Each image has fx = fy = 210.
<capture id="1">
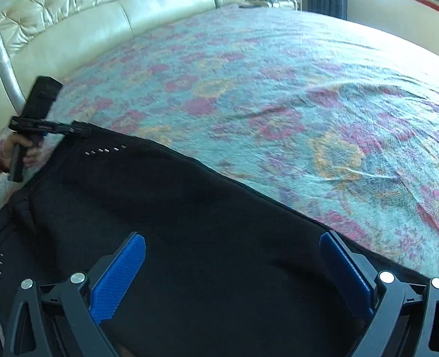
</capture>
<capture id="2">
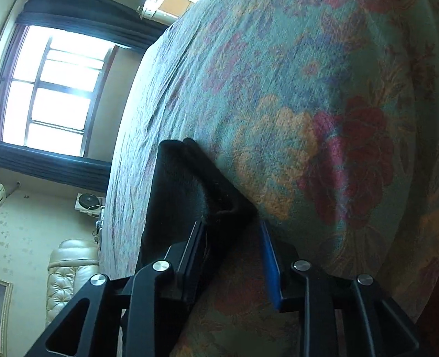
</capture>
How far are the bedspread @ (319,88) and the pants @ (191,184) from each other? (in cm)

11.7cm or so.

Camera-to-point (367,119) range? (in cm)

Estimated at 8.0cm.

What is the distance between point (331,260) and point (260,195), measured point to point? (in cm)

Best guess: 6.2cm.

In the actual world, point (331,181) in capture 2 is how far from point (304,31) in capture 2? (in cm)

They're about 11.2cm apart.

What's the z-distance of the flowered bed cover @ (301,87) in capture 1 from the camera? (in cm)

Looks like 31.8cm.

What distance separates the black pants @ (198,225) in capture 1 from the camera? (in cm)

Roughly 19.5cm from the viewpoint.

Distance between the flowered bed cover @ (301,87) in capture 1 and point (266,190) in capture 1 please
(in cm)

I get 22.0cm.

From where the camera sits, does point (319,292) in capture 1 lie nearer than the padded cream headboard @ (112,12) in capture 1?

Yes

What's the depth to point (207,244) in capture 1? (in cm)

Close to 18.2cm.

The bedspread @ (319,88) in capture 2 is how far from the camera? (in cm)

I'd say 10.6cm.

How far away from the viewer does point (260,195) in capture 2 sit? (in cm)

The camera is 13.4cm from point (260,195) in capture 2.

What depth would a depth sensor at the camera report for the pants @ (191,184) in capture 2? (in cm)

I'd estimate 17.0cm.

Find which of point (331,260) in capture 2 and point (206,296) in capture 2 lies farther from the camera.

Point (206,296) in capture 2 is the farther one.

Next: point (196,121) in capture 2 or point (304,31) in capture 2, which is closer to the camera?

Point (304,31) in capture 2 is nearer the lens.

